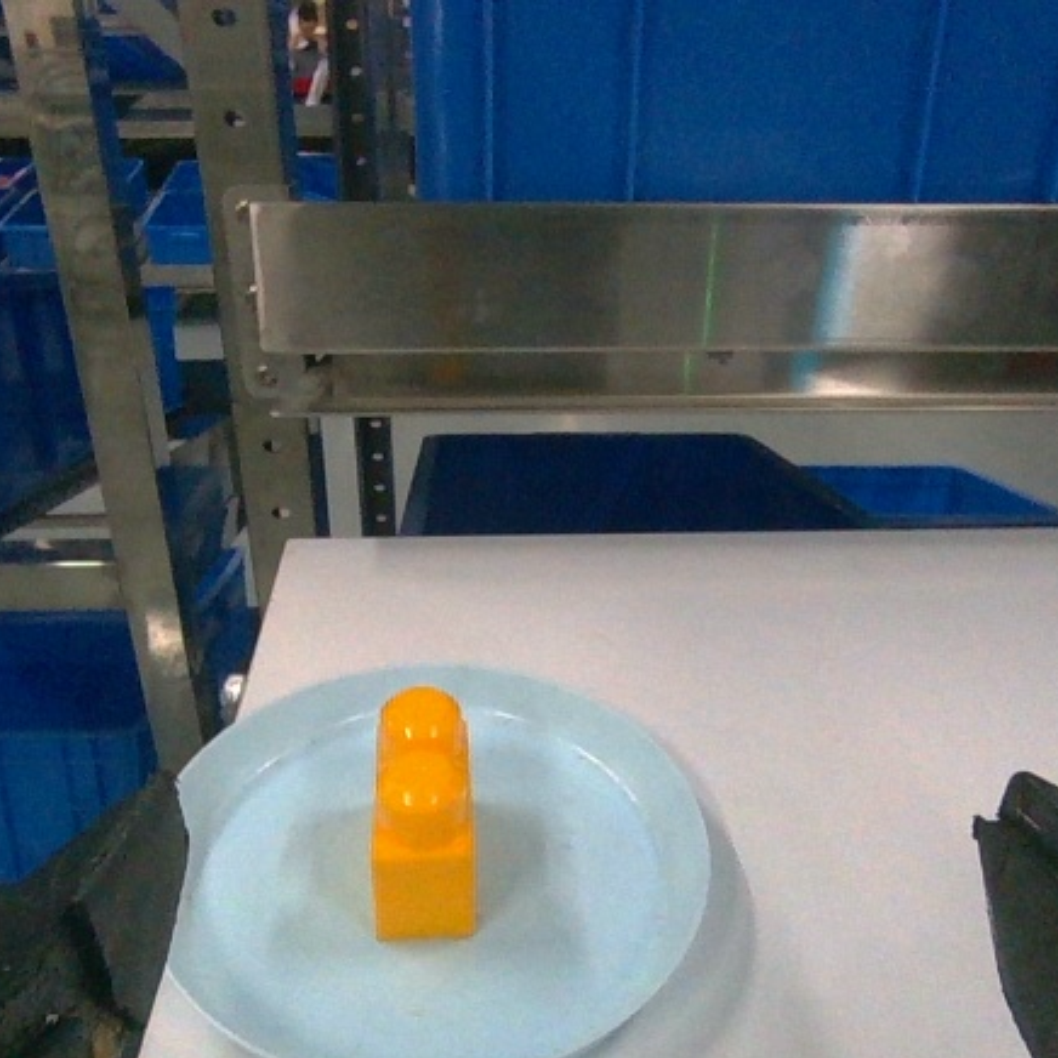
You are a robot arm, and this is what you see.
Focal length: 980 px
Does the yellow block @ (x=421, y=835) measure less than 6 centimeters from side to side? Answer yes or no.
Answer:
yes
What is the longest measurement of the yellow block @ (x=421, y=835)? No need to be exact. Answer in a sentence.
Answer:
It's 8 centimeters long.
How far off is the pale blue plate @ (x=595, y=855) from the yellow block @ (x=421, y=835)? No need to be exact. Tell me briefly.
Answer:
Somewhere around 8 centimeters.
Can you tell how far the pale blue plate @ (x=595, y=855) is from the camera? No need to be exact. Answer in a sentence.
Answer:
The camera is 33 centimeters from the pale blue plate @ (x=595, y=855).
